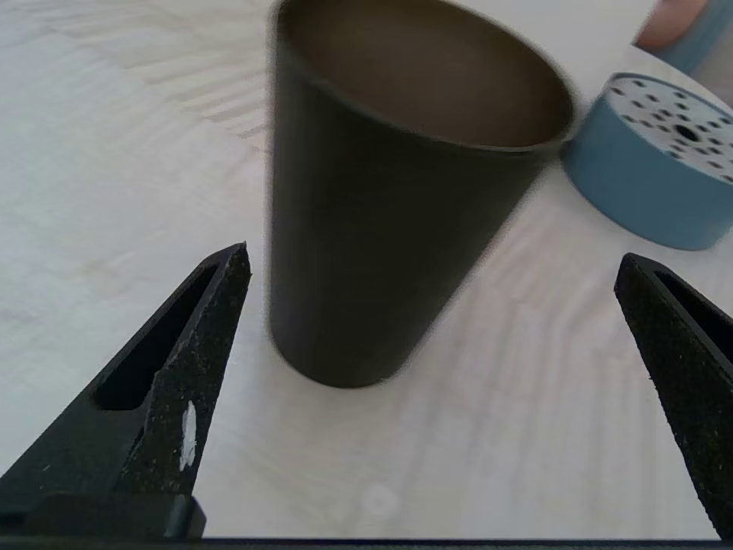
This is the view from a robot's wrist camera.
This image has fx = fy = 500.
### Range to the cup at x=373, y=229 in millimetres? No need to be exact.
The camera is 120 millimetres from the cup at x=373, y=229.

### Give me the depth of pixel x=498, y=344. Give it in millimetres. No need to be exact.
Roughly 215 millimetres from the viewpoint.

### Pixel x=433, y=301 — depth in millimetres? No need to be exact.
Depth: 151 millimetres.

